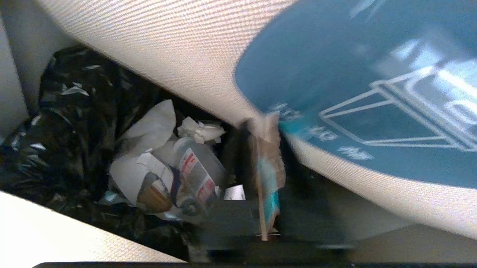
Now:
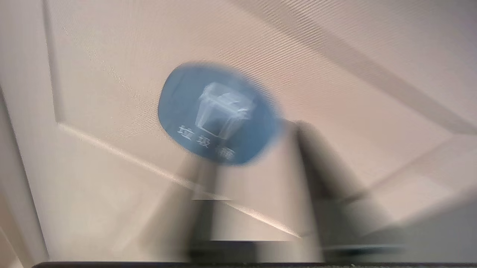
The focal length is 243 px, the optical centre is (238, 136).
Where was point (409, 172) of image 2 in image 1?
out of view
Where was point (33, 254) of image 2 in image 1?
out of view
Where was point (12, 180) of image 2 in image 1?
out of view
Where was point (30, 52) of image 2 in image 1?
out of view
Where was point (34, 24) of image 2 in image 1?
out of view
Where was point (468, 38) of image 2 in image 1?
out of view
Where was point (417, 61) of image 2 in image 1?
out of view
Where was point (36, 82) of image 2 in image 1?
out of view
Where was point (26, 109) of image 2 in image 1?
out of view
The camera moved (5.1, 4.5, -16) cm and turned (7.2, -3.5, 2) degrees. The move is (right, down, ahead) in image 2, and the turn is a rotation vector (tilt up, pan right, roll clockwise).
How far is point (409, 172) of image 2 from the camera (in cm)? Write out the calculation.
Same point in image 1: out of view, so can't triangulate
Depth ≈ 19.8 cm
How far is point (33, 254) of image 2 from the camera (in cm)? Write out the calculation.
Same point in image 1: out of view, so can't triangulate
Depth ≈ 49.7 cm
